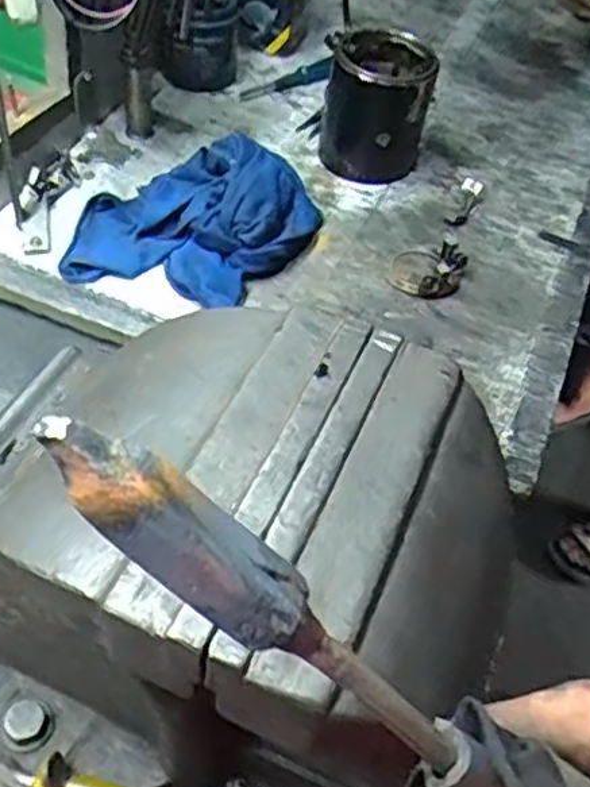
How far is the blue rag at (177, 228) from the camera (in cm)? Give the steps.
Endpoints: (64, 280), (297, 173)
Physical size ≈ 25.7 cm
Size in the image = √((297 − 64)² + (280 − 173)²) = 256 px
Focal length ≈ 820 px
Distance from the camera = focal length × physical size / size in the image = 820 × 25.7 / 256 = 82.3 cm
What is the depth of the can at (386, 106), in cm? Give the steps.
Endpoints: (378, 27), (378, 185)
Physical size ≈ 17.3 cm
Size in the image = 185 − 27 = 158 px
Distance from the camera = focal length × physical size / size in the image = 820 × 17.3 / 158 = 89.8 cm
